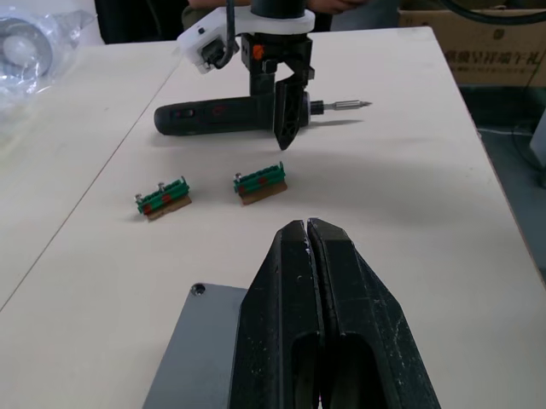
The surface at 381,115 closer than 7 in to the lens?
no
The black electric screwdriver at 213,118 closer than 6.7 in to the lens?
no
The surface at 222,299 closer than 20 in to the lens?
yes
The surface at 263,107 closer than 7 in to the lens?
no
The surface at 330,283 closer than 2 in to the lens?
no
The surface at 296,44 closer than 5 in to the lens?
no
